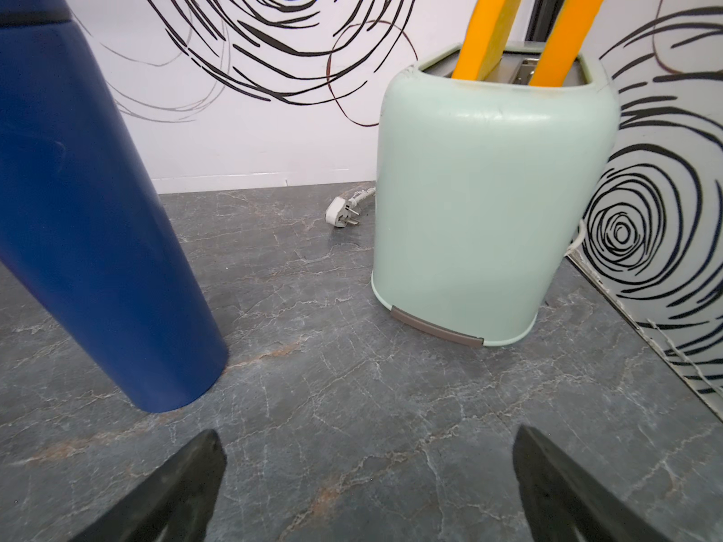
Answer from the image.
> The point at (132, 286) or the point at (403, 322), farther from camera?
the point at (403, 322)
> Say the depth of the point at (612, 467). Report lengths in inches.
~6.8 in
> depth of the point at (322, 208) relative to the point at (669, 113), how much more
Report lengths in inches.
~5.5 in
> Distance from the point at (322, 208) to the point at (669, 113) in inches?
~13.9 in
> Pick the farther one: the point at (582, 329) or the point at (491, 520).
the point at (582, 329)
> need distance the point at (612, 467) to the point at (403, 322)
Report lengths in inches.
~5.8 in
